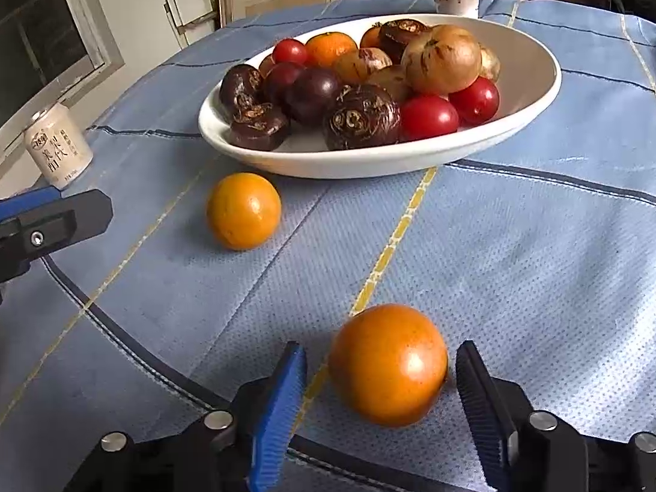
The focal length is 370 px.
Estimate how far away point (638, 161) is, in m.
0.187
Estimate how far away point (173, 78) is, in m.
0.423
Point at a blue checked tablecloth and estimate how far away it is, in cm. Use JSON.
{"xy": [590, 267], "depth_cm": 14.7}
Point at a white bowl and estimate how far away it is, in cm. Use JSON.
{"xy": [529, 80], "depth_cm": 22.2}
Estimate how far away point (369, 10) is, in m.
0.471
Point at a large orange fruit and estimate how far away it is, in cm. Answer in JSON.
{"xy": [387, 362], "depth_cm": 9.9}
